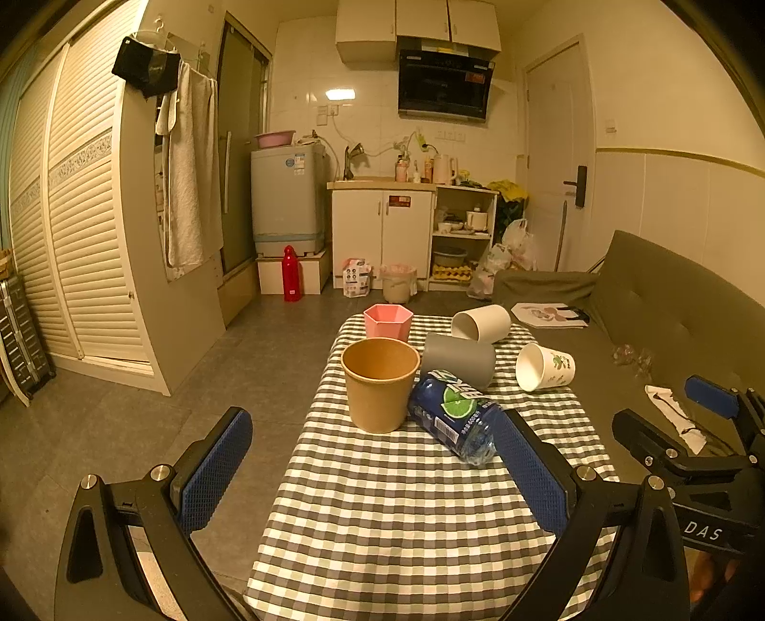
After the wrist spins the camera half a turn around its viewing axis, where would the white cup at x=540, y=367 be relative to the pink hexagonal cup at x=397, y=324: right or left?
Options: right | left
left
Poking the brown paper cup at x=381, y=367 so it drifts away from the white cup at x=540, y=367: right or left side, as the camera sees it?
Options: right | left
right
